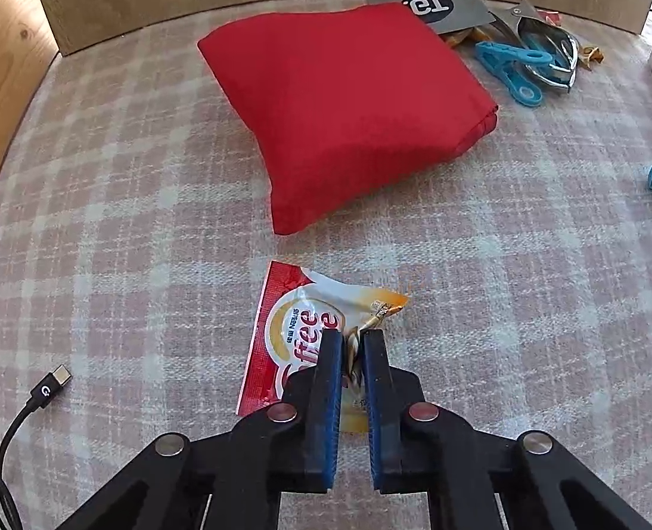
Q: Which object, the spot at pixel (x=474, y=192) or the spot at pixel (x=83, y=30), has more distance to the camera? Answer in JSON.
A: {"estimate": "spot at pixel (x=83, y=30)"}
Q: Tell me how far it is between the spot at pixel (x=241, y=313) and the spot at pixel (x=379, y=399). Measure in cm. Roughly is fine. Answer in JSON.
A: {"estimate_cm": 7}
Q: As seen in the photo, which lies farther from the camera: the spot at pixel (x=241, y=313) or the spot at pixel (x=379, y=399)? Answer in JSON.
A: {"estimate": "spot at pixel (x=241, y=313)"}
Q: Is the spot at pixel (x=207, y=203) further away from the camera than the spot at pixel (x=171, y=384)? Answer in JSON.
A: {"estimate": true}
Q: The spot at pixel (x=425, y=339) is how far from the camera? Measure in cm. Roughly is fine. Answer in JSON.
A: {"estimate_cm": 14}
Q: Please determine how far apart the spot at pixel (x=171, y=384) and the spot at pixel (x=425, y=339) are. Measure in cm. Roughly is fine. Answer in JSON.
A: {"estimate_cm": 10}
